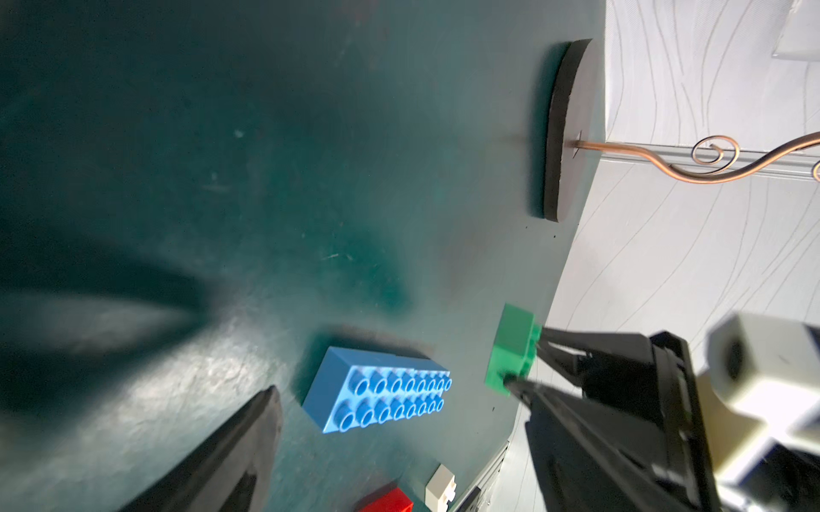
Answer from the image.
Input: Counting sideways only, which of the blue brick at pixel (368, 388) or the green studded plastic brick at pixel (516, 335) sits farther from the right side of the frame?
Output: the blue brick
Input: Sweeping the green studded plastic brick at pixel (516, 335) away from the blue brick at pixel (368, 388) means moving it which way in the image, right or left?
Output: right
